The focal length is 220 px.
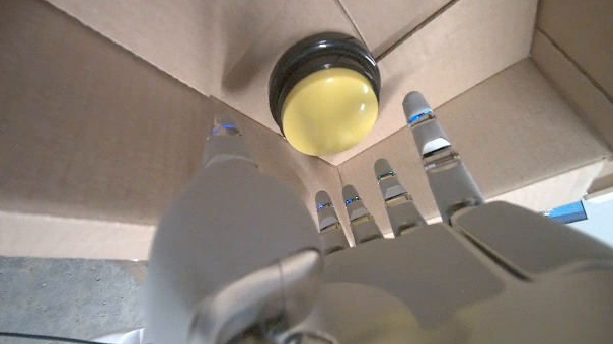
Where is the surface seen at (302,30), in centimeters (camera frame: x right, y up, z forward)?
(-0.2, 8.1, 14.4)

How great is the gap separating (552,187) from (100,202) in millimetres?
294

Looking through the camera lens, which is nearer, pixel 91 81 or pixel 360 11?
pixel 91 81

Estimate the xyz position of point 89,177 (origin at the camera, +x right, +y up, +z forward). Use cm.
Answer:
(-9.4, -0.2, 10.0)

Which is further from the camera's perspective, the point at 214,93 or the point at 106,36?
the point at 214,93

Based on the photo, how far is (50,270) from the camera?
2.780 ft

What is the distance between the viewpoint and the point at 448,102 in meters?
0.220

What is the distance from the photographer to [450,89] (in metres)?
0.210

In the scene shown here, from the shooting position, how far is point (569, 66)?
15.4 centimetres

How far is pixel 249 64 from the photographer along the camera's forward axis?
15.7cm

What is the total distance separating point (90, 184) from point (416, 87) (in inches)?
9.05

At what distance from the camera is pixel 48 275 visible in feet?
2.760

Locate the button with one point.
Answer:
[325, 93]

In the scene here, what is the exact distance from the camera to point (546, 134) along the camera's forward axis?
163 millimetres

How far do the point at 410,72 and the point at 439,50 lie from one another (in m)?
0.023

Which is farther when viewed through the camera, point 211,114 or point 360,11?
point 211,114

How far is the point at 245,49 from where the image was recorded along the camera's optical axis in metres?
0.147

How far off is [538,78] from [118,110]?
29.2 cm
